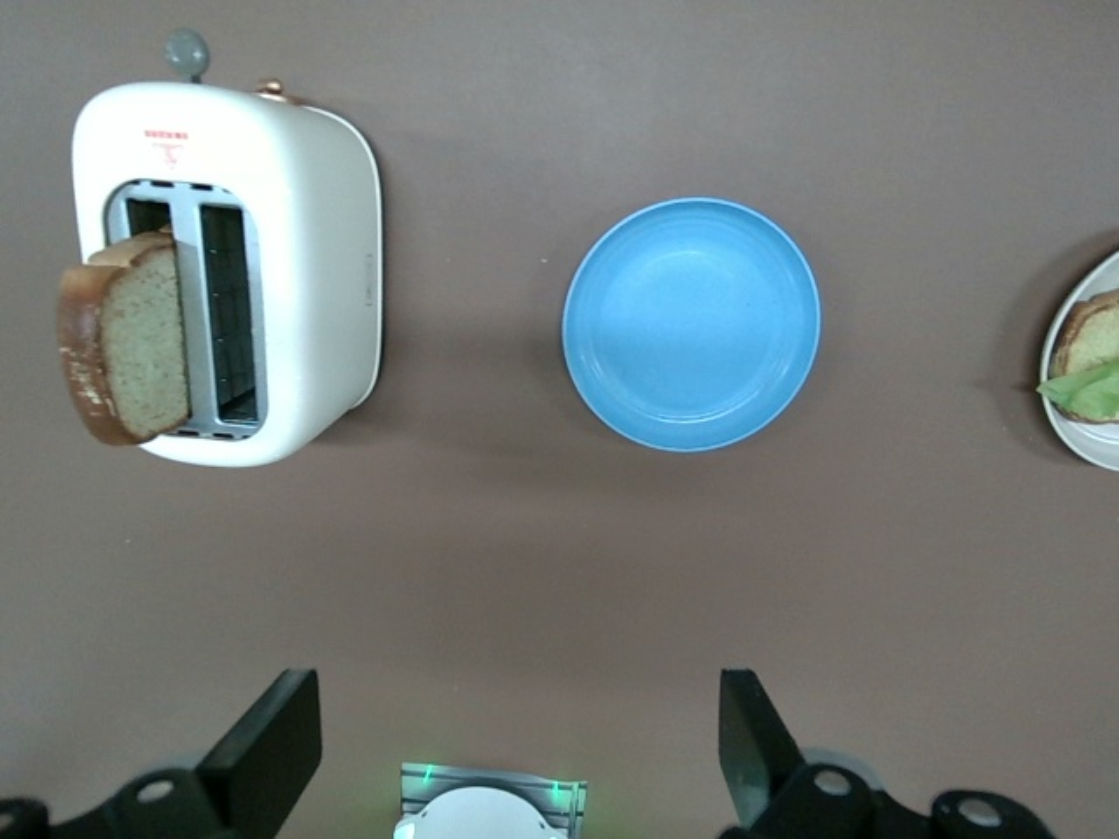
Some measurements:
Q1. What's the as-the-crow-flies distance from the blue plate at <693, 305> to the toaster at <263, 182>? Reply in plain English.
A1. That's roughly 317 millimeters.

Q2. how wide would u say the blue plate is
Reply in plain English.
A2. The blue plate: about 198 millimeters.

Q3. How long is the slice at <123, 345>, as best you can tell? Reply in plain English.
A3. About 105 millimeters.

